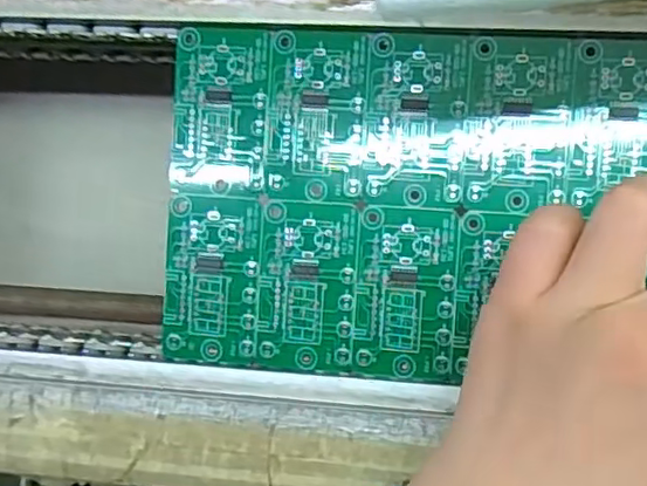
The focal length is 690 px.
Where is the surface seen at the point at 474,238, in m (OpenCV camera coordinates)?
(0.056, -0.002, 0.251)

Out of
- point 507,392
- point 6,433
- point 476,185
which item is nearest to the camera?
point 507,392

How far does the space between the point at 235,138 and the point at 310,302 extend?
0.224 ft

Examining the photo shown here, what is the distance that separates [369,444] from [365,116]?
12.0 cm

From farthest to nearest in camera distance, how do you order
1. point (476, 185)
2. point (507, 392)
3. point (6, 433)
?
point (6, 433), point (476, 185), point (507, 392)

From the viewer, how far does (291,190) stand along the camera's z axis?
265 millimetres

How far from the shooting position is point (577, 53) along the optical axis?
0.243 meters

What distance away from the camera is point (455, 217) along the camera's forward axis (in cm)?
25.2

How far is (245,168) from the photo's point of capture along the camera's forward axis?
271 mm

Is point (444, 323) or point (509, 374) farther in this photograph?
point (444, 323)

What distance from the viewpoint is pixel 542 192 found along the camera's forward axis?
0.806 ft

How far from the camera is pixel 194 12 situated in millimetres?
271

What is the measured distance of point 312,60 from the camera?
0.263 metres

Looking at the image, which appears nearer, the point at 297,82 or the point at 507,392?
the point at 507,392

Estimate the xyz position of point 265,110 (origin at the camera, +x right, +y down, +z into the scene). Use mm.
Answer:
(-21, -49, 267)

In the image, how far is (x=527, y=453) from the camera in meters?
0.196

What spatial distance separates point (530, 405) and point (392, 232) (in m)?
0.086

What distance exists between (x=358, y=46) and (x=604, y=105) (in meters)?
0.092

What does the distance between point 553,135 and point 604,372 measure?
0.312 feet

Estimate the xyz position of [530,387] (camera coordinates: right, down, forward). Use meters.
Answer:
(0.061, 0.043, 0.199)

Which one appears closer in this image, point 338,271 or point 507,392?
point 507,392

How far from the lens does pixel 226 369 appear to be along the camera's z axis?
267 millimetres

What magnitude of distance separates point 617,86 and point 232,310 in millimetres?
164
